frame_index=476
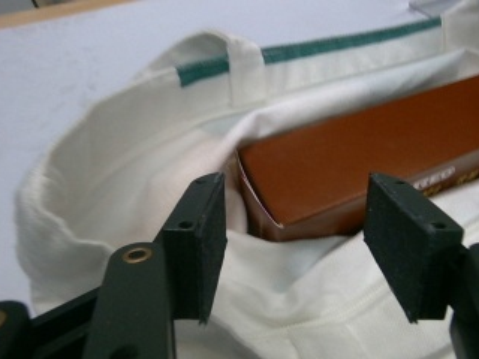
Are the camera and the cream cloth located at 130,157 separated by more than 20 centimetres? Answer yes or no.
no
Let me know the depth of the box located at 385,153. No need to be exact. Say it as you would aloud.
sixteen centimetres
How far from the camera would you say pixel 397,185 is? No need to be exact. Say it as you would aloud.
nine centimetres
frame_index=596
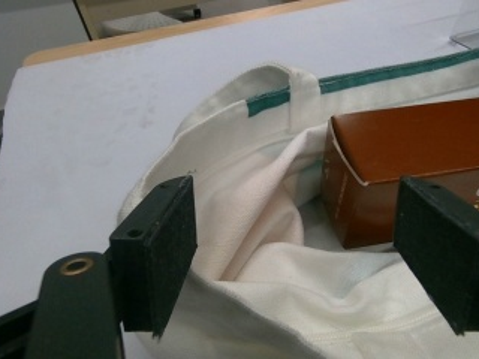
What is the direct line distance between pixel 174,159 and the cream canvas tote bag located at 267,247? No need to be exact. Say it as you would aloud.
seven centimetres
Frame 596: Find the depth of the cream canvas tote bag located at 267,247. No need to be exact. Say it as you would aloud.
sixteen centimetres
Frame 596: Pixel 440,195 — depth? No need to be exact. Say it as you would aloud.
eight centimetres
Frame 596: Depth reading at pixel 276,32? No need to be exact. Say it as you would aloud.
forty-two centimetres
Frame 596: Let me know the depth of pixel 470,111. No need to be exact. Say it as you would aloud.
sixteen centimetres
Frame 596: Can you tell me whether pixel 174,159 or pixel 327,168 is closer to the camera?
pixel 174,159
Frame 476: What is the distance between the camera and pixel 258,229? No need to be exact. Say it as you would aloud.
fifteen centimetres
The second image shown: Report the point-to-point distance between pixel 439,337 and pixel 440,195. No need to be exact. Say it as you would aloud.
nine centimetres
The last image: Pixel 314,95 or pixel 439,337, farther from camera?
pixel 314,95
